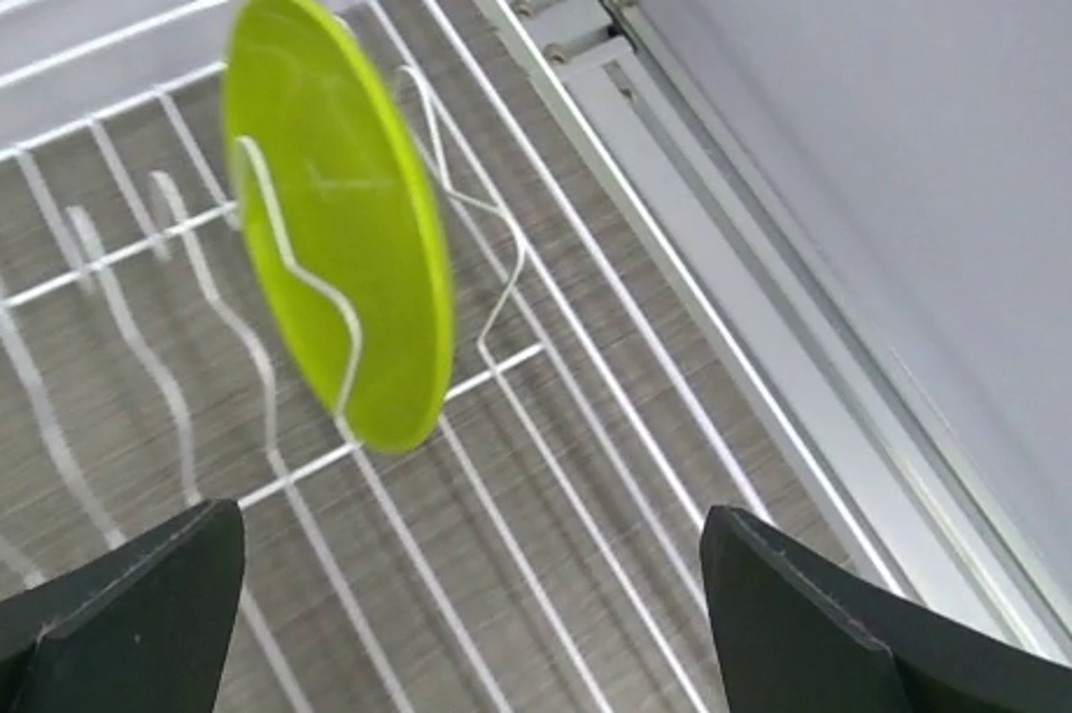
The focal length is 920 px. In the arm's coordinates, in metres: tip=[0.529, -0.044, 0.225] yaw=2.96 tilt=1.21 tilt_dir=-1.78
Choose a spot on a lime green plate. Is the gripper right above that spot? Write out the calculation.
Lime green plate: pixel (301, 94)
Going straight down, the gripper lands at: (440, 646)
Gap right in the picture ≈ -0.050 m
Gap up in the picture ≈ 0.160 m
Picture right, in the arm's axes = (cos(yaw), sin(yaw)) = (cos(2.96), sin(2.96)) = (-0.984, 0.181)
Picture up, in the arm's axes = (-sin(yaw), cos(yaw)) = (-0.181, -0.984)
Move = gap right × picture right + gap up × picture up = -0.050 × (-0.984, 0.181) + 0.160 × (-0.181, -0.984) = (0.020, -0.166) m
Goal = tip + move = (0.529, -0.044) + (0.020, -0.166) = (0.549, -0.210) m
Distance to move = √(0.020² + (-0.166)²) = 0.167 m
Lined up (within 0.02 m)? 0.167 ≥ 0.02, so no
